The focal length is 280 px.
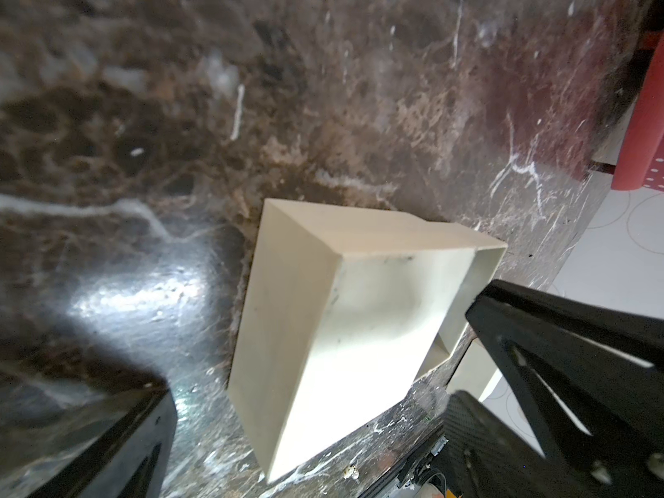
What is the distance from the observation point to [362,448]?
27.2cm

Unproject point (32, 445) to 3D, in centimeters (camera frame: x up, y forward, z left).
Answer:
(-5.1, 6.9, 8.2)

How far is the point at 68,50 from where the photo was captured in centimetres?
4.6

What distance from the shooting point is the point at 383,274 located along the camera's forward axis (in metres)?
0.08

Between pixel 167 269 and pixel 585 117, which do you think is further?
pixel 585 117

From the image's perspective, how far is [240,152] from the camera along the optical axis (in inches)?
2.93

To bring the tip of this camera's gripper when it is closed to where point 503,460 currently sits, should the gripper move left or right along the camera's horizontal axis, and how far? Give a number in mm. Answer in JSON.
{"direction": "right", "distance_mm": 50}

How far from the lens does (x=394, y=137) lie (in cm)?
11.3

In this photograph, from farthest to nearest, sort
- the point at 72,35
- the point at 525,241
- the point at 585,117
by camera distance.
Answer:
the point at 525,241 → the point at 585,117 → the point at 72,35

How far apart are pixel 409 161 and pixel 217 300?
9.5 cm

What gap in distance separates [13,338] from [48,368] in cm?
1.2

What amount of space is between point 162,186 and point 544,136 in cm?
25.8

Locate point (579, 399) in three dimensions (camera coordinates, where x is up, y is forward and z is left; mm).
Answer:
(-60, 128, -104)

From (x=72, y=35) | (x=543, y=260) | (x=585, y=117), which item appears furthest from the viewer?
(x=543, y=260)

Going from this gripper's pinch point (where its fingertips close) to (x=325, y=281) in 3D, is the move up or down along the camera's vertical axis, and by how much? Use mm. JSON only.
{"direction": "up", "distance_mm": 43}

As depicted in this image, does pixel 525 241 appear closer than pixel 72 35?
No

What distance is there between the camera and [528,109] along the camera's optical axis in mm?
182

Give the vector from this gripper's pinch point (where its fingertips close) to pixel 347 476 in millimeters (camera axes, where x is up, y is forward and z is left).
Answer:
(-153, 174, -22)

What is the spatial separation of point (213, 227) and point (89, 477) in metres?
0.06

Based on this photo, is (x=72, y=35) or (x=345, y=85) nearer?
(x=72, y=35)

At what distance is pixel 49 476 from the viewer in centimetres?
7.6

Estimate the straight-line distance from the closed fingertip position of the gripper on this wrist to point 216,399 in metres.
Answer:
0.04

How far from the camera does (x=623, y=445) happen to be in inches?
4.16

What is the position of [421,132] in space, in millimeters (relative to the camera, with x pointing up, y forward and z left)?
(47, 123, -38)

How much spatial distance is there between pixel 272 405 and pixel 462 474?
61mm

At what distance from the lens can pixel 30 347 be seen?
2.35 inches

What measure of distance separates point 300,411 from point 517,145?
0.669 ft
